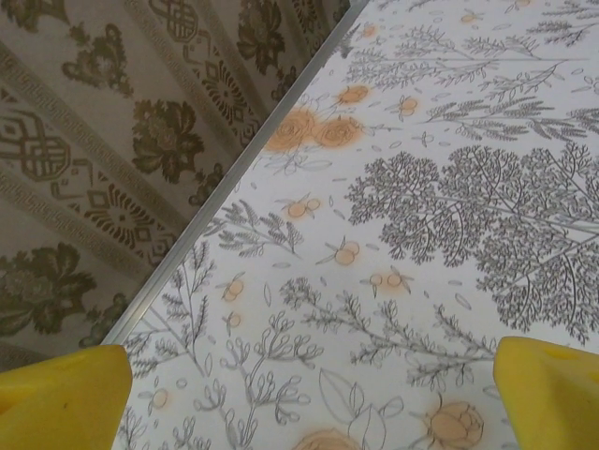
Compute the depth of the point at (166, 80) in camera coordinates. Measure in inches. 11.0
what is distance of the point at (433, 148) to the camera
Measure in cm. 22.1
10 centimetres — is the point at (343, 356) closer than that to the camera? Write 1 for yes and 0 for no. 0
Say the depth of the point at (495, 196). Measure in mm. 191
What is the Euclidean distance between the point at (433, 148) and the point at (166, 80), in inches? 8.0
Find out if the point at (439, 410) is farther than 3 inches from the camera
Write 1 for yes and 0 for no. 1
